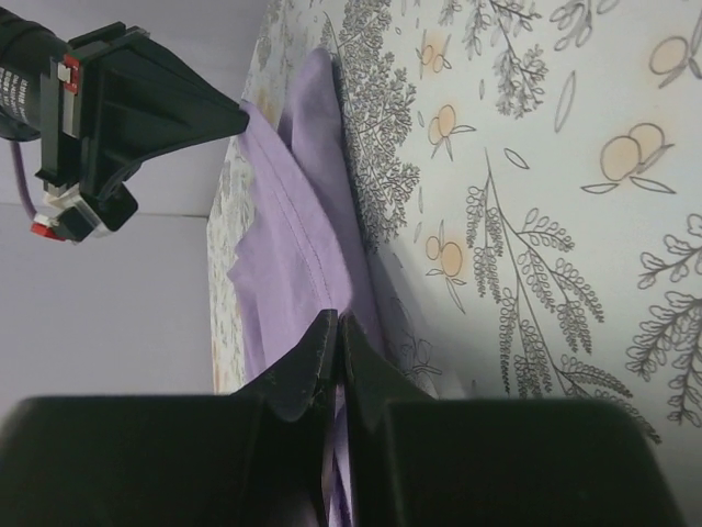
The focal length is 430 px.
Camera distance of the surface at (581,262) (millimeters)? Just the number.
100

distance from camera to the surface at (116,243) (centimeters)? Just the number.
65.4

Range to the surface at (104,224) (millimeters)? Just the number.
330

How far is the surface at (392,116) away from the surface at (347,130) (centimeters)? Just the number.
4.5

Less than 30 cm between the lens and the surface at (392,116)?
yes

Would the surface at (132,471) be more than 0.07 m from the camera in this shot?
no

